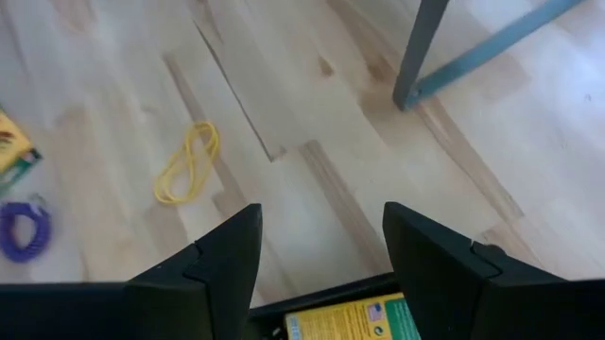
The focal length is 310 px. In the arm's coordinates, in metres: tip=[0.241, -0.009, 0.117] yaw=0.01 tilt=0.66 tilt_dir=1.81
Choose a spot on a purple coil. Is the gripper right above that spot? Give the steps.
Purple coil: pixel (20, 254)
Spot straight below the gripper: (344, 240)
Gap right in the picture ≈ -0.263 m
Gap up in the picture ≈ -0.012 m
Picture right, in the arm's axes = (cos(yaw), sin(yaw)) = (cos(0.01), sin(0.01)) = (1.000, 0.010)
Picture up, in the arm's axes = (-sin(yaw), cos(yaw)) = (-0.010, 1.000)
Move = gap right * picture right + gap up * picture up = -0.263 * (1.000, 0.010) + (-0.012) * (-0.010, 1.000) = (-0.263, -0.015) m
New position = tip + move = (0.241, -0.009) + (-0.263, -0.015) = (-0.022, -0.024) m
Distance to move = sqrt((-0.263)^2 + (-0.015)^2) = 0.263 m
Lined up (within 0.02 m)? 0.263 >= 0.02, so no
